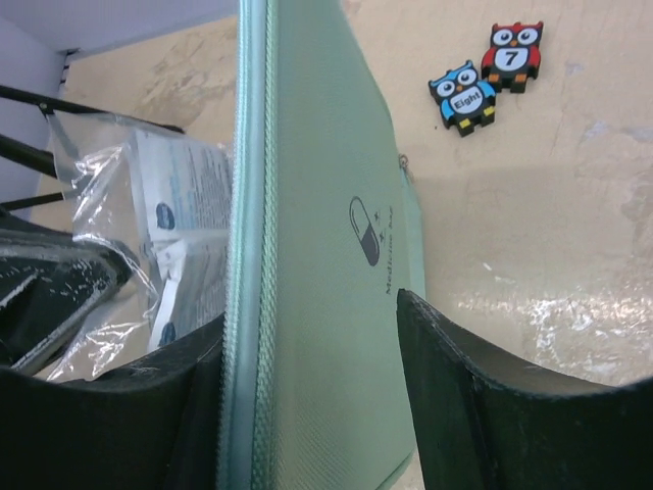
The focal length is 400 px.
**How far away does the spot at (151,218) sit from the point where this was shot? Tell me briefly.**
That's 0.153 m.

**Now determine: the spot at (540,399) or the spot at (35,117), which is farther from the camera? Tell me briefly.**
The spot at (35,117) is further away.

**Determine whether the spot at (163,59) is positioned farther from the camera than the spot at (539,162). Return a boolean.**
True

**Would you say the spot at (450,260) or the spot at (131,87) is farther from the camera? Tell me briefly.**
The spot at (131,87) sits farther back.

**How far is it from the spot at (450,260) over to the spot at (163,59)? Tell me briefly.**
0.529 m or so.

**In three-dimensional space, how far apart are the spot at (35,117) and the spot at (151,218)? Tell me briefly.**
Looks like 0.751 m.

